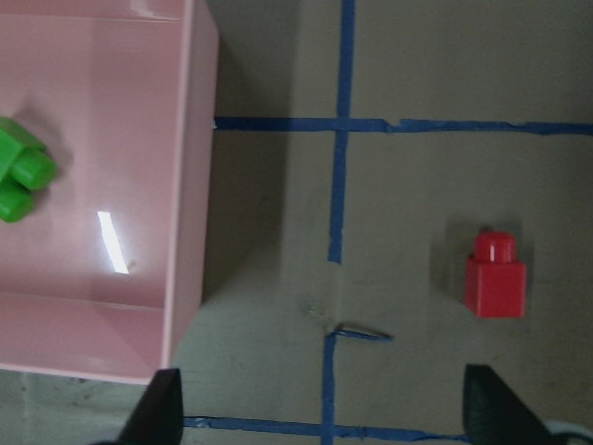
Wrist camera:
With depth held fixed, what translation aligns the gripper with the block located at <8, 165>?
A) right: 8.2 in, up: 2.8 in
B) left: 8.2 in, up: 2.8 in
C) left: 8.2 in, down: 2.8 in
D) right: 8.2 in, down: 2.8 in
B)
How far forward is the block located at <8, 165>, measured from the fingertips along where the gripper points?
A) 3.6 in
B) 13.4 in
C) 6.9 in
D) 1.9 in
C)
